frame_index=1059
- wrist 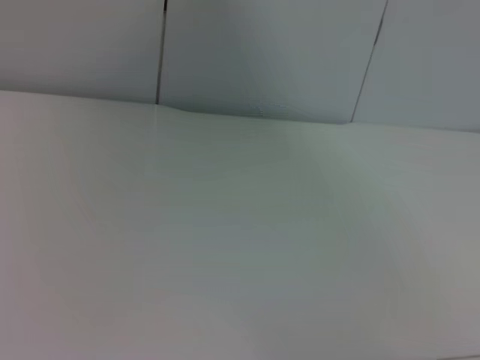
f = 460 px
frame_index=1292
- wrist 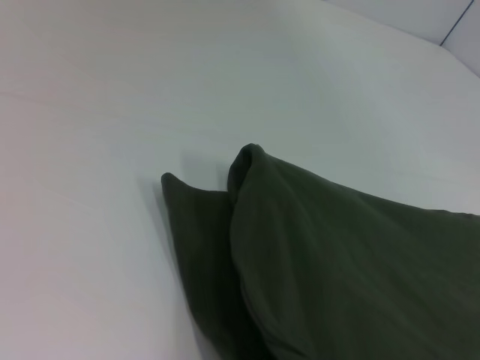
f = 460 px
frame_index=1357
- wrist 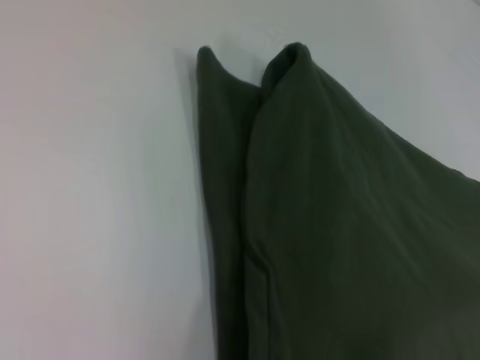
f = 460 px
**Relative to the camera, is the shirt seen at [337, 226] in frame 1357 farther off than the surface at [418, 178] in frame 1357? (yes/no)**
no

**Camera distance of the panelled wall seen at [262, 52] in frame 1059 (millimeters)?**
820 millimeters

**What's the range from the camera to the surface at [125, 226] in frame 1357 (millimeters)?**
212 millimeters

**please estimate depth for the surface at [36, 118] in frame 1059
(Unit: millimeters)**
677 millimeters

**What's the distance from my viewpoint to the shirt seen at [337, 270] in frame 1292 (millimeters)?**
291 millimeters

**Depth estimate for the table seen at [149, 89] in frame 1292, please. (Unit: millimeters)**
429 millimeters

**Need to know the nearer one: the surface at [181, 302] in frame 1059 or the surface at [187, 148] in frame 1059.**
the surface at [181, 302] in frame 1059

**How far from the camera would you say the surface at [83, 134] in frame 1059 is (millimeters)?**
654 millimeters

